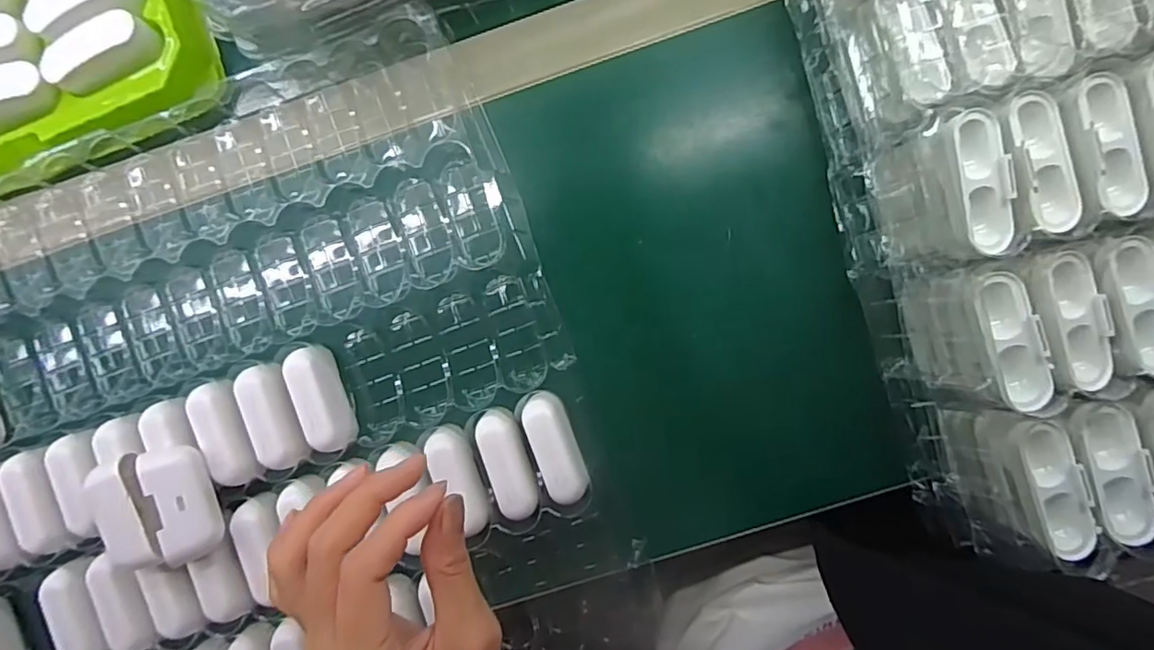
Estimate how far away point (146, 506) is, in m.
0.321
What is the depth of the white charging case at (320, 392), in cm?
35.5
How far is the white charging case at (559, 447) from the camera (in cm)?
33.8
